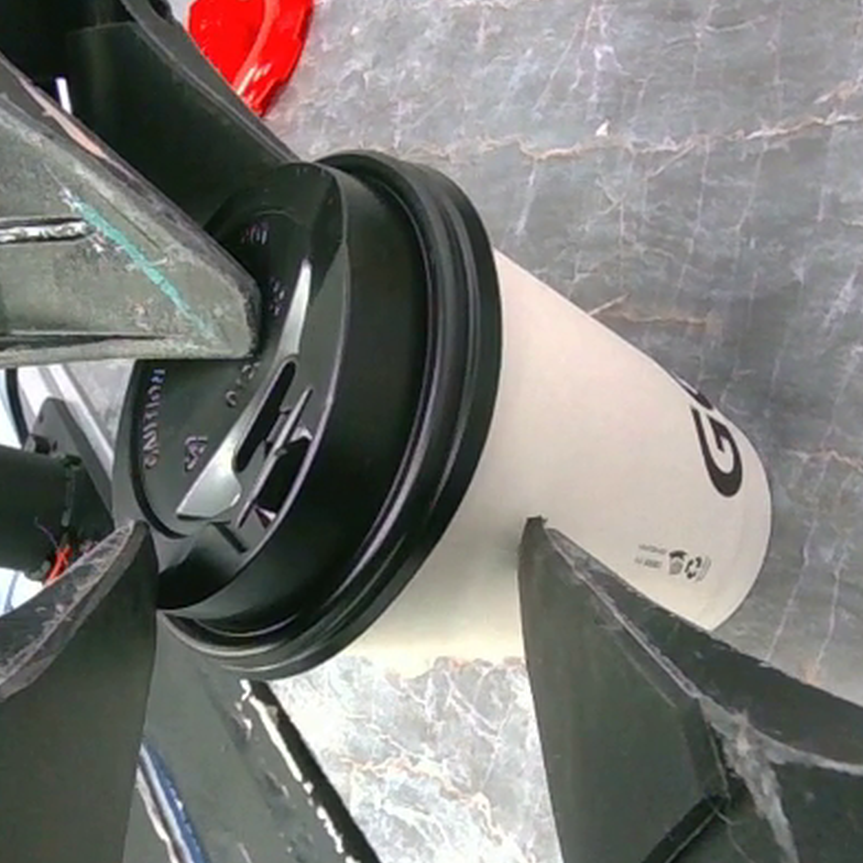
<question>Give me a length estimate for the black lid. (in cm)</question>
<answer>I'd guess 8.2 cm.</answer>
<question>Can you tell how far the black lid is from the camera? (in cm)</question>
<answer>Around 13.4 cm.</answer>
